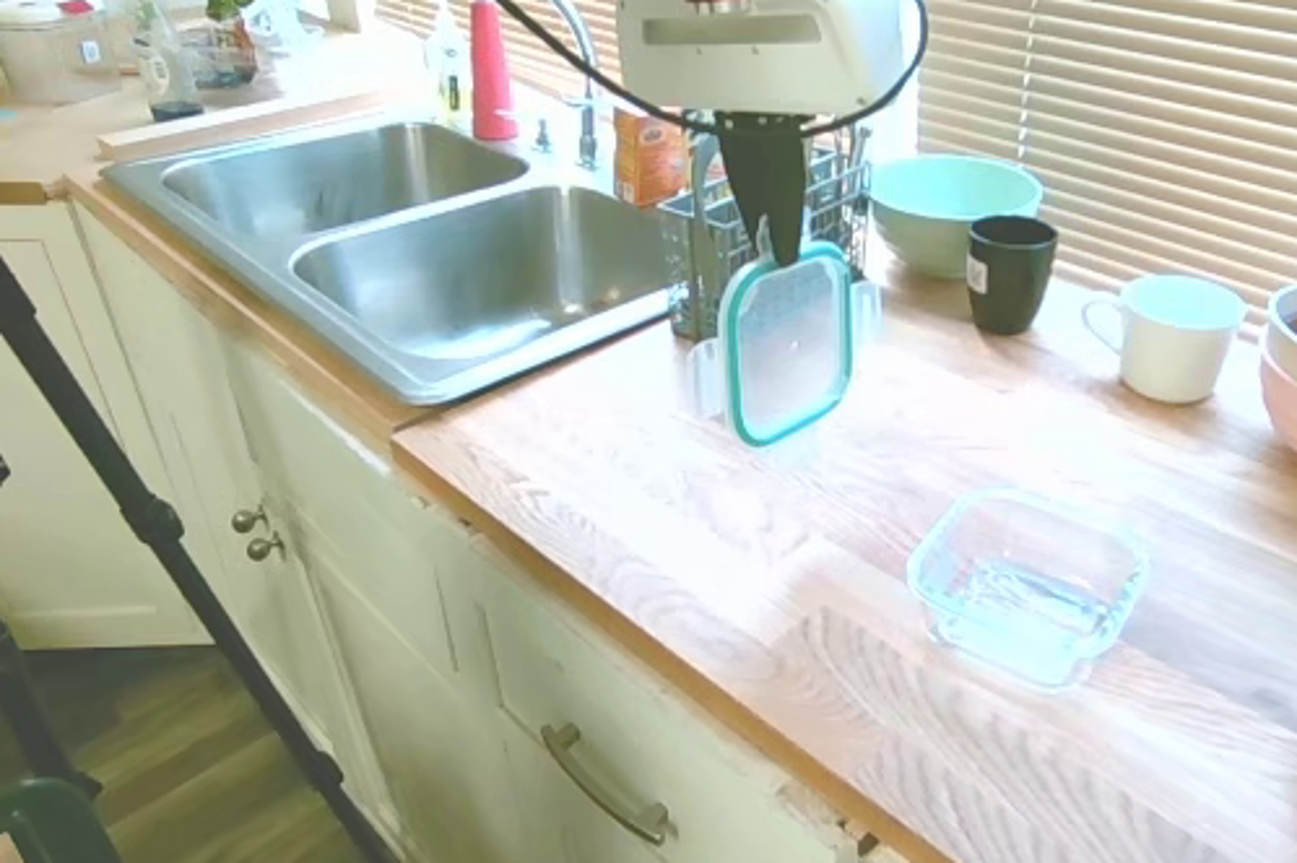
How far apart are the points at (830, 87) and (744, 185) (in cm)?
10.7
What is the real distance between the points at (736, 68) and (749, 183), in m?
0.072
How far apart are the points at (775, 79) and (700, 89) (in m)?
0.063
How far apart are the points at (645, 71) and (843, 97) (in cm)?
15.7
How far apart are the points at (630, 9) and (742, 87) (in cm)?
9.6
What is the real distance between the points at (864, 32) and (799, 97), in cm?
5.9
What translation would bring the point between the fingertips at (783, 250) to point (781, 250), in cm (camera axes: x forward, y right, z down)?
-1.6, -0.1, 0.2
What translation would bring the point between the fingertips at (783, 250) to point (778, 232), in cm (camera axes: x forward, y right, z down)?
-2.1, -0.3, -0.9
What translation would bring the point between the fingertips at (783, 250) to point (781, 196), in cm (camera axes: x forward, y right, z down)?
-3.5, -0.1, -2.9
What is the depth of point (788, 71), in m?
0.559
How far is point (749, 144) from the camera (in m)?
0.613
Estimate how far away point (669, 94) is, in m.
0.631
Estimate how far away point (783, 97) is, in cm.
57.0
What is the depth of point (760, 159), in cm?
61.3
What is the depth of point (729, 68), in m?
0.588
